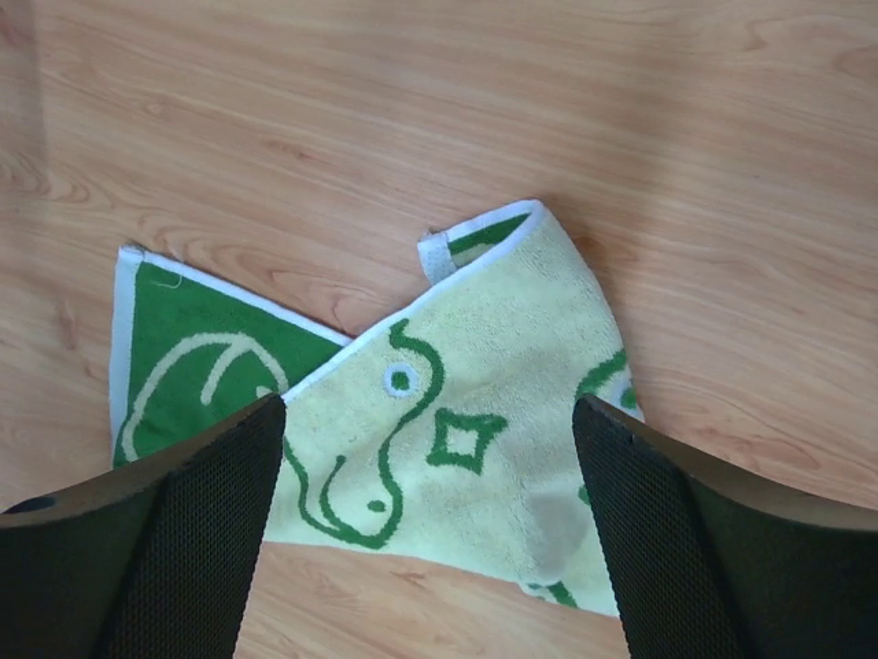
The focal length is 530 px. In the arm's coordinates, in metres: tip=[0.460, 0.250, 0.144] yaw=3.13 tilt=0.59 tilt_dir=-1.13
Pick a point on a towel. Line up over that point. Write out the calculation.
Towel: pixel (428, 438)
Spot straight below the gripper: (496, 297)
Gap right in the image ≈ -0.032 m
Gap up in the image ≈ -0.076 m
Image right, in the arm's axes = (cos(yaw), sin(yaw)) = (cos(3.13), sin(3.13)) = (-1.000, 0.012)
Image up, in the arm's axes = (-sin(yaw), cos(yaw)) = (-0.012, -1.000)
Move = gap right × image right + gap up × image up = -0.032 × (-1.000, 0.012) + (-0.076) × (-0.012, -1.000) = (0.033, 0.076) m
Target = tip + move = (0.460, 0.250) + (0.033, 0.076) = (0.493, 0.326) m
Distance to move = √(0.033² + 0.076²) = 0.083 m
Lined up to begin with (within 0.02 m)? 0.083 ≥ 0.02, so no
